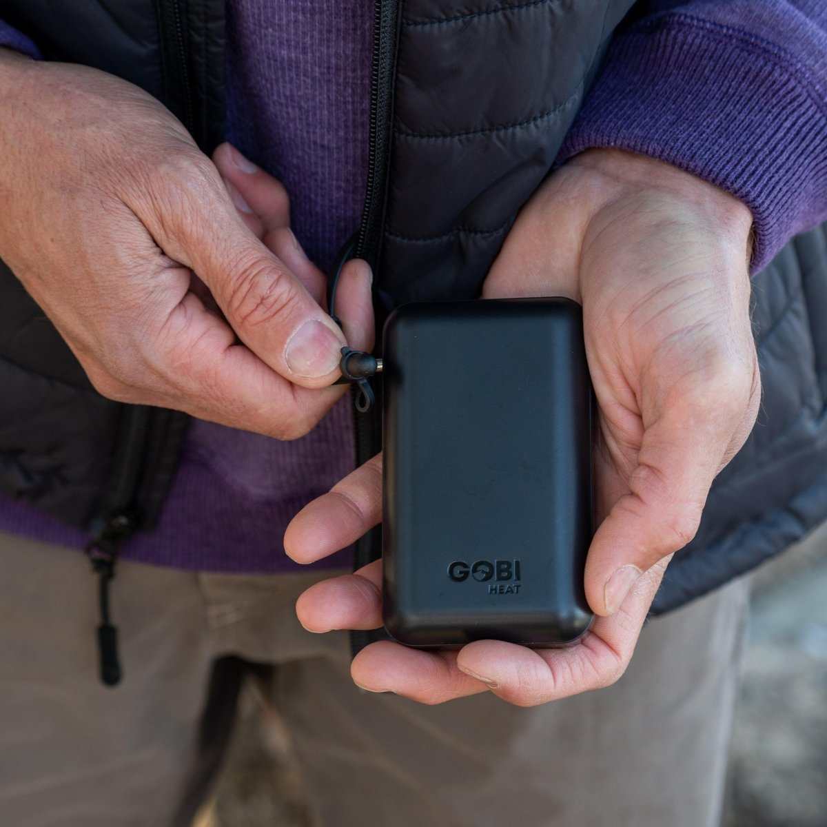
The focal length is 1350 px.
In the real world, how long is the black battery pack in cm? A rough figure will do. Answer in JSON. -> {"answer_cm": 10}
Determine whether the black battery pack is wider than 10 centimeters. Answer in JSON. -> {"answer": false}
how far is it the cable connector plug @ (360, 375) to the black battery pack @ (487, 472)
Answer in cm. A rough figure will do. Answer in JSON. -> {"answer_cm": 5}
